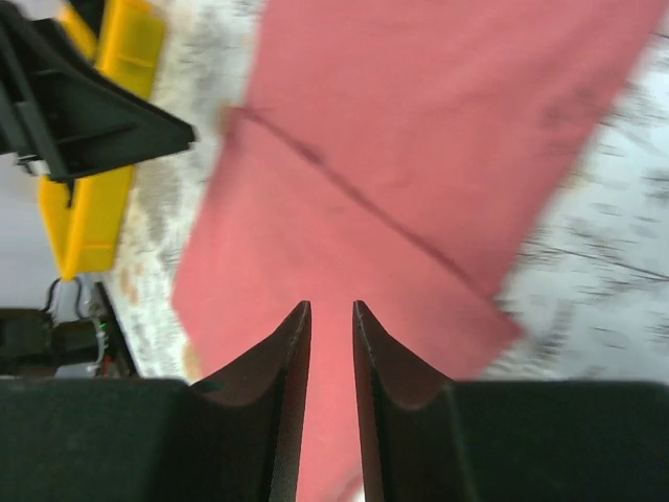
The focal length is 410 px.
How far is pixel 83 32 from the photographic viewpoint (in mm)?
524

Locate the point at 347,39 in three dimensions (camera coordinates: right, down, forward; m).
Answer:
(0.008, -0.140, 0.264)

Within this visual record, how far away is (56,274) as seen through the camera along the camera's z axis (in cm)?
80.5

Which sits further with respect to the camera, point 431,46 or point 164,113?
point 164,113

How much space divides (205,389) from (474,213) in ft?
0.546

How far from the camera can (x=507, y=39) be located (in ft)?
0.619

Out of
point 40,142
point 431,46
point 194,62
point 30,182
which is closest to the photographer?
point 431,46

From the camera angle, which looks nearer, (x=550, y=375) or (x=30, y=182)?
(x=550, y=375)

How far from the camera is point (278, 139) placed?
314mm

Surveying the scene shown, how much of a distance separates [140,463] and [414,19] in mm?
252

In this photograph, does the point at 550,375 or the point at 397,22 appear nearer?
the point at 550,375

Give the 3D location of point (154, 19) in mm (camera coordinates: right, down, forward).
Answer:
(-203, -266, 457)

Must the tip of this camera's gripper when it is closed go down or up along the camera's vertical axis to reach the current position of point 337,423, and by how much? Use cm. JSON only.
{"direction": "down", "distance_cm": 8.7}

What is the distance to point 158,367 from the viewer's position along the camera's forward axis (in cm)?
46.9

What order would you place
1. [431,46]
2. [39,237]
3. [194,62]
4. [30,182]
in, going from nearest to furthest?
1. [431,46]
2. [194,62]
3. [30,182]
4. [39,237]

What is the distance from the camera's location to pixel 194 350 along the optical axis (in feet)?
1.334

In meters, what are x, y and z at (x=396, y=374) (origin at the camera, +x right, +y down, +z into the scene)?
(0.012, 0.023, 0.081)

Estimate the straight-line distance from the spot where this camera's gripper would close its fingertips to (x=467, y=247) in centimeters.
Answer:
8.8

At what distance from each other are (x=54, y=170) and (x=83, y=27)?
376 millimetres

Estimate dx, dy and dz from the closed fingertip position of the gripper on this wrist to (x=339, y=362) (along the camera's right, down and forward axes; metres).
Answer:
(0.004, 0.049, 0.112)

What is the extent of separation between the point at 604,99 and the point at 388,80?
0.381 feet

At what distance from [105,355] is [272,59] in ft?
1.578

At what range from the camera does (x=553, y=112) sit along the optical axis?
0.572 feet

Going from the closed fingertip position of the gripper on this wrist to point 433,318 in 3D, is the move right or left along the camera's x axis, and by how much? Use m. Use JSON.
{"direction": "right", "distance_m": 0.053}

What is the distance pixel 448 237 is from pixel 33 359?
547 mm

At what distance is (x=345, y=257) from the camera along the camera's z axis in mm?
260

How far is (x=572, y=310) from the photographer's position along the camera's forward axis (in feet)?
0.552
